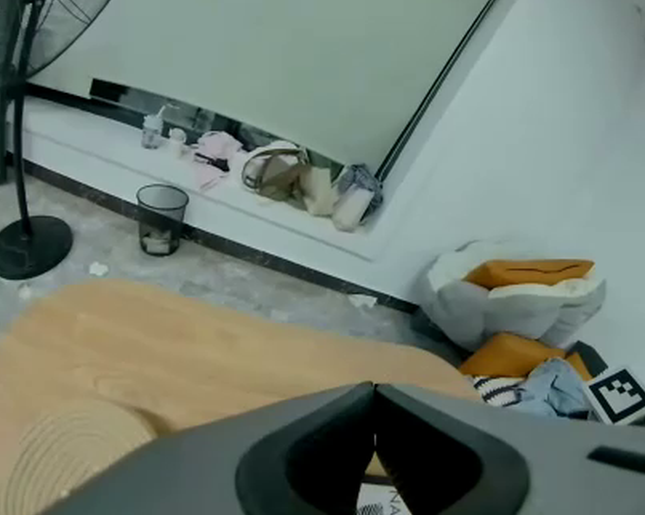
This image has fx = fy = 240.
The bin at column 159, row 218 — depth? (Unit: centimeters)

roughly 103.0 centimeters

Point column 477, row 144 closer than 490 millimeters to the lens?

no

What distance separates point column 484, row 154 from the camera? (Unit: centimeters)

roughly 94.1 centimeters

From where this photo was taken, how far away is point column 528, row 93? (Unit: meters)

roughly 0.752 meters

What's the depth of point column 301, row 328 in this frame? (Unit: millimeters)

roughly 494 millimeters

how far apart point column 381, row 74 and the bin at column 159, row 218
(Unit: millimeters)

roughly 1235 millimeters

